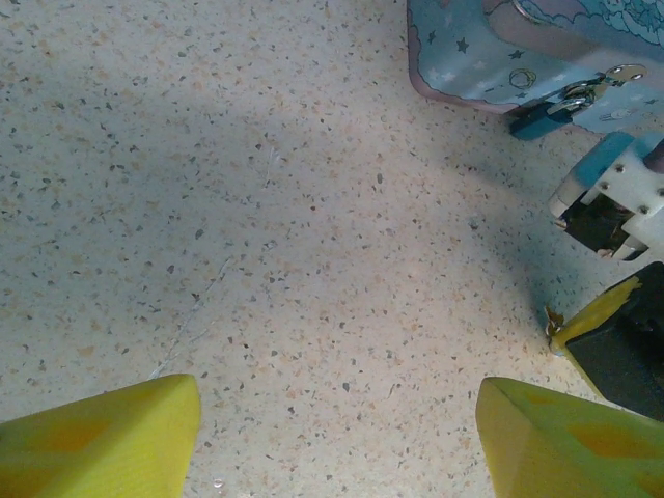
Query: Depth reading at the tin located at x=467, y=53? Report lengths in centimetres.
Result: 19.1 cm
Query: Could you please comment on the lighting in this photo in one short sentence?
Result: The lighting is somewhat dim and uneven, with soft shadows across the surface.
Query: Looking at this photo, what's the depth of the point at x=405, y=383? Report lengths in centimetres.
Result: 20.2 cm
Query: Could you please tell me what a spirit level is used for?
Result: A spirit level is used to check whether a surface is perfectly horizontal or vertical.
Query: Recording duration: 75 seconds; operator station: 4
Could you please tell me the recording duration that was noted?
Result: 75 seconds
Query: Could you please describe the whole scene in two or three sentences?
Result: The view looks down on a pale, speckled surface, with two yellow gripper fingers at the bottom corners. At the top right is a light blue and pink decorated case with stars on it and a metal clasp. Below it, on the right, are a white and blue mechanical-looking part and a black and yellow object, both partly cut off by the edge of the photo.
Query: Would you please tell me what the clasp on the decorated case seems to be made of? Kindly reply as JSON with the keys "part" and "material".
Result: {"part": "clasp", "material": "metal"}
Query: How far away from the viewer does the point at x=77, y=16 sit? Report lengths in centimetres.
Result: 16.7 cm
